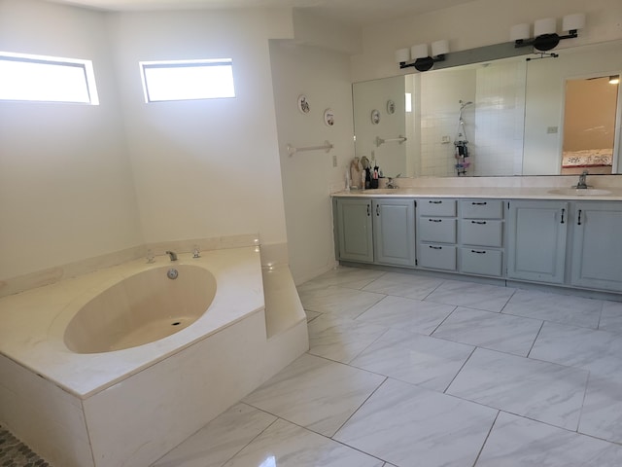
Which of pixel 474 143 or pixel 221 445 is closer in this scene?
pixel 221 445

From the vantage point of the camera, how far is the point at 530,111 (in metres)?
3.54

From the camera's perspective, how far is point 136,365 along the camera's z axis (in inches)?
66.9

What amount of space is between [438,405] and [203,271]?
1.88 metres

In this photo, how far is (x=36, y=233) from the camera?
2691mm

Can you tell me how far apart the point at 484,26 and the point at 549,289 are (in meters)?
2.41

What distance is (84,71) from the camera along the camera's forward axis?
9.90ft

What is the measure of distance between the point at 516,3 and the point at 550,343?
2.85 meters

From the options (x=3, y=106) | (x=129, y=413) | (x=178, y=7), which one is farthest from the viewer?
(x=178, y=7)

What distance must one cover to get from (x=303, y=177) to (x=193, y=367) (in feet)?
7.66

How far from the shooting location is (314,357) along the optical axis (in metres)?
2.52

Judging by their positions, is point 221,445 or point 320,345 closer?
point 221,445

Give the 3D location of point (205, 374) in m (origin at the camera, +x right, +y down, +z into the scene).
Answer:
(-0.53, 0.70, 1.96)

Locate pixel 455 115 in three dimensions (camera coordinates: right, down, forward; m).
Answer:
(1.44, -1.18, 3.93)

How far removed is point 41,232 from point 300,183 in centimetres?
213

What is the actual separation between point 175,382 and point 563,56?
383 centimetres

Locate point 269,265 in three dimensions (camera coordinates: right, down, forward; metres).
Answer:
(-0.38, 0.29, 3.63)

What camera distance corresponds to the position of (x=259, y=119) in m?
3.41

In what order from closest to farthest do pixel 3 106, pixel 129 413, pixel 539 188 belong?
pixel 129 413 → pixel 3 106 → pixel 539 188

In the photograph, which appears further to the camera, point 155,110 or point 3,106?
point 155,110

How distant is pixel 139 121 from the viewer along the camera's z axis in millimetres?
3258

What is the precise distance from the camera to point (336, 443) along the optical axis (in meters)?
1.78

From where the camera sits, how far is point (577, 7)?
3182 millimetres
